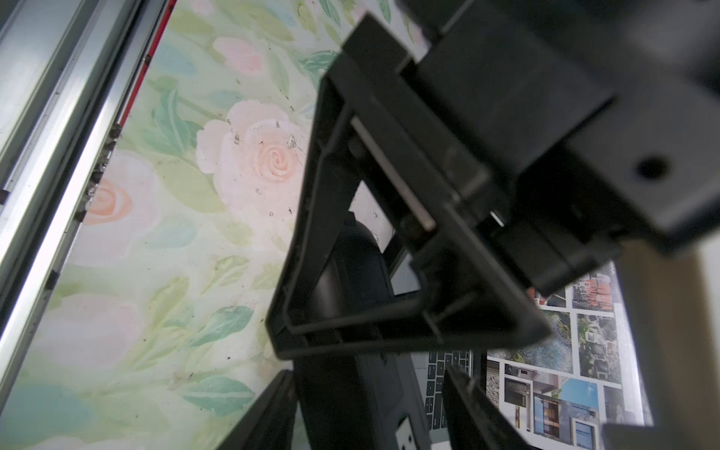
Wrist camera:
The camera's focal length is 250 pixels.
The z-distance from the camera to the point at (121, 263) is 18.2 cm.
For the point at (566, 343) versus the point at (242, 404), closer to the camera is the point at (242, 404).
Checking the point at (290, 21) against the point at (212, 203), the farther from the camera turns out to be the point at (290, 21).
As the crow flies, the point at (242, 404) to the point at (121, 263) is 14.1 cm.
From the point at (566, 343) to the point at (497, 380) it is 11.3 cm.
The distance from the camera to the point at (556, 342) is 38.0 cm.
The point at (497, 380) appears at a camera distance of 39.6 cm.
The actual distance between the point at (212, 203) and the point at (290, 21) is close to 22.7 cm.
